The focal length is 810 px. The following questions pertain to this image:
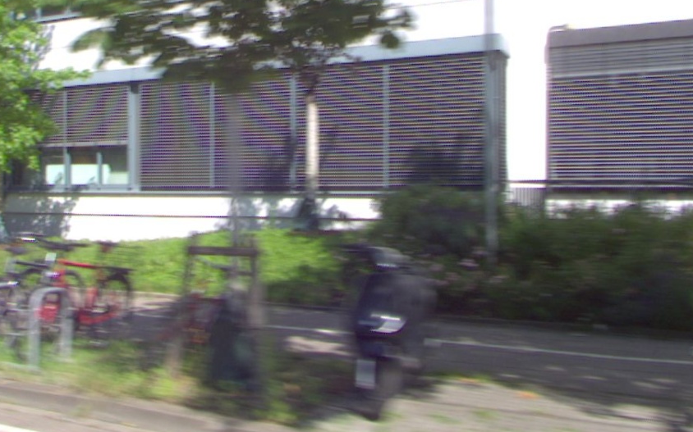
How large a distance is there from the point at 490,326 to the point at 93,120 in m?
13.4

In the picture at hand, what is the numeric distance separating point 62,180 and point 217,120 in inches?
190

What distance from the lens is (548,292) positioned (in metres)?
10.1

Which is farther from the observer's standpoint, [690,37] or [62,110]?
[62,110]

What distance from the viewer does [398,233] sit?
11.3 m

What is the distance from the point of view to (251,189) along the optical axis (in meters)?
17.9

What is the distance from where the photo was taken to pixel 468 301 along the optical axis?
986 cm

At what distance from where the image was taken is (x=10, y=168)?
16.9 metres

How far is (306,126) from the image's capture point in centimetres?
1767

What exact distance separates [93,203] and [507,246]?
39.7 ft

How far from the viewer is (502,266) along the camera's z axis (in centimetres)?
1094

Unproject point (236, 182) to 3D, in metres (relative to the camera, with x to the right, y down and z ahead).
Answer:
(-2.46, -0.73, 17.98)

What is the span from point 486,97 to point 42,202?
11.1 m

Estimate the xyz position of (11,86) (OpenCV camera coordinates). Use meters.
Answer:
(-7.40, -2.77, 16.84)

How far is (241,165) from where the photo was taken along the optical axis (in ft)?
58.9

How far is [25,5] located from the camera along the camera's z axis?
6.46 meters

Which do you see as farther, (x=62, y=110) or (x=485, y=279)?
(x=62, y=110)

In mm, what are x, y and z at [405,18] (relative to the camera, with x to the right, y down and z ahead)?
(1121, -3789, 16395)

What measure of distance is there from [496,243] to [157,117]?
10.5 m

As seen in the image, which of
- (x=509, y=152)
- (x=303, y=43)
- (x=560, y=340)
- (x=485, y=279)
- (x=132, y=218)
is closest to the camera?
(x=303, y=43)

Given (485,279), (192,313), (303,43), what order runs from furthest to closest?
(485,279) > (303,43) > (192,313)

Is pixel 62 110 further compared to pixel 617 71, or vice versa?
pixel 62 110

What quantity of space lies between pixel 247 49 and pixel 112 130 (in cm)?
1374
